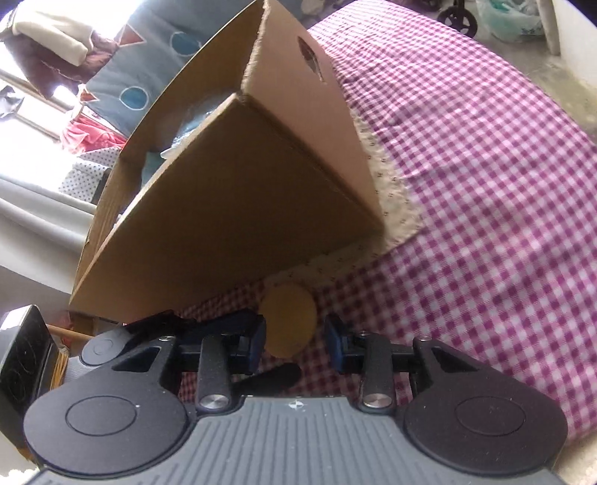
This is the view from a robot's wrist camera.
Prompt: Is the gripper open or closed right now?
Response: The gripper is open.

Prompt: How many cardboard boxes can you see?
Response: One

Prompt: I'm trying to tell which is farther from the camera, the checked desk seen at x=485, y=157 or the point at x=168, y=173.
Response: checked desk seen at x=485, y=157

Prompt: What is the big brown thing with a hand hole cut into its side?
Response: A cardboard box

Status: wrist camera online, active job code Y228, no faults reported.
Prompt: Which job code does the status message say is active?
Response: Y228

